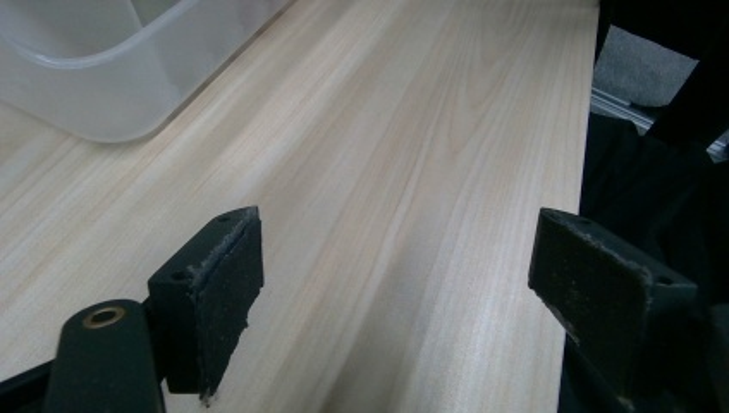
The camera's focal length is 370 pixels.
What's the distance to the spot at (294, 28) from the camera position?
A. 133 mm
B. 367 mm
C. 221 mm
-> C
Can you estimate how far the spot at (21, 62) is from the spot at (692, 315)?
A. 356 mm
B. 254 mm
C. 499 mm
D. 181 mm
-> D
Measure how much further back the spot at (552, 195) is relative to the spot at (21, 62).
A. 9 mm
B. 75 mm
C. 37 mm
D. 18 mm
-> B
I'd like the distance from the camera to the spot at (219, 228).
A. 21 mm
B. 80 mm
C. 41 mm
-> B
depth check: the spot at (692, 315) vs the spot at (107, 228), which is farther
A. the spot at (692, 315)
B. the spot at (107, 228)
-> B
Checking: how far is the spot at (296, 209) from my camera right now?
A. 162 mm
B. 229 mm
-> A
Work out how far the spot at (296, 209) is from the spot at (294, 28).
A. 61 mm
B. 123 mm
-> B
